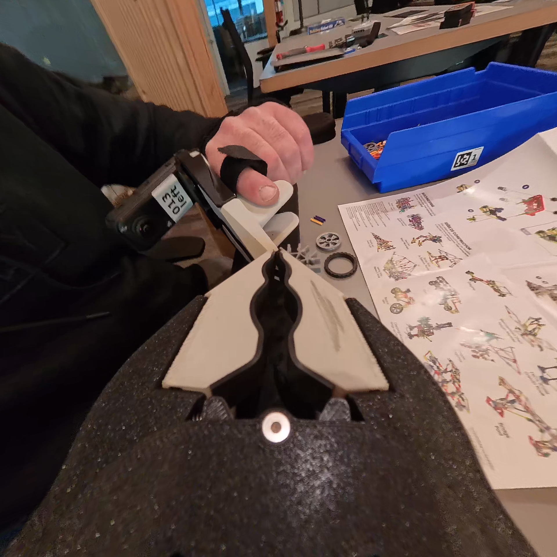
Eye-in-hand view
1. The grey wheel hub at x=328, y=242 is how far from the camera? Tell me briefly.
Maybe 36 centimeters.
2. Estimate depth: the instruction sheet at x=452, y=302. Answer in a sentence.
That's 25 centimeters.
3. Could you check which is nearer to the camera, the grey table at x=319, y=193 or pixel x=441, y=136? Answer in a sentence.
Pretty sure it's pixel x=441, y=136.
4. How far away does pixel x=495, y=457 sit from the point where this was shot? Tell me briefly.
17 centimeters, roughly.
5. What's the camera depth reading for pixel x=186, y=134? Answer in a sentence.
That's 36 centimeters.
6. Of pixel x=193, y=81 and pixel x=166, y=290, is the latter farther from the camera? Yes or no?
No
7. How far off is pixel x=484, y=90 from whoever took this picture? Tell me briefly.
Depth: 47 centimeters.
